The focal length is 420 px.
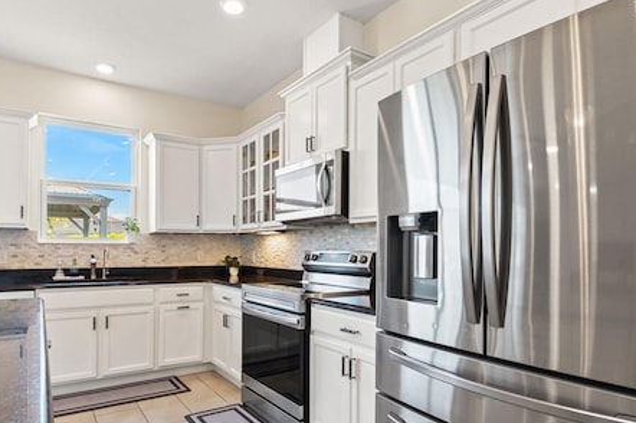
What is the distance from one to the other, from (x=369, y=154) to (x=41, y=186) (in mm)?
3041

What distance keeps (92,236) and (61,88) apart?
1402mm

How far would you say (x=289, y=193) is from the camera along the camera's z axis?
320 centimetres

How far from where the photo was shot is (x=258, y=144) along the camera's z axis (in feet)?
12.9

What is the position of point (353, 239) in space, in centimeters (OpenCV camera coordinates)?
(25, 22, 318)

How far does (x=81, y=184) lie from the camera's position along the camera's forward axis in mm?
3933

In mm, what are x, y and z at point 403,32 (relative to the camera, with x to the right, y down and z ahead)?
(551, -1173, 2944)

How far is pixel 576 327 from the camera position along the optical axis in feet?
3.81

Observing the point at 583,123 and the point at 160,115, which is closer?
the point at 583,123

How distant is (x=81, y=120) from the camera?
3844mm

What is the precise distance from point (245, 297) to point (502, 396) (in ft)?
7.14

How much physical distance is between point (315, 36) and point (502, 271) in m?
2.55

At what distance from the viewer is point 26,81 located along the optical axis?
3.62 metres

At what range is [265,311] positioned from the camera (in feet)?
9.31

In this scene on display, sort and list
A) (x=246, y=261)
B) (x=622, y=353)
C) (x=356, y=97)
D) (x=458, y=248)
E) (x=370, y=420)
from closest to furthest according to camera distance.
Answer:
(x=622, y=353)
(x=458, y=248)
(x=370, y=420)
(x=356, y=97)
(x=246, y=261)

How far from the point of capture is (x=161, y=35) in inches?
129

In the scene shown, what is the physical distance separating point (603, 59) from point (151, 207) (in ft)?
12.4

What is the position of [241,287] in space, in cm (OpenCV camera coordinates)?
(-64, 62, 332)

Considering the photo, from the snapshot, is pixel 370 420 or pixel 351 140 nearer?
pixel 370 420

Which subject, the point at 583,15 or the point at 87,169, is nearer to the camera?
the point at 583,15

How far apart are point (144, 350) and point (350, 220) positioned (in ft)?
7.25

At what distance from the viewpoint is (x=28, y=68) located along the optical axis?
3.63 meters

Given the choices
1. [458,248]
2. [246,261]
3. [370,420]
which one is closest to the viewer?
[458,248]
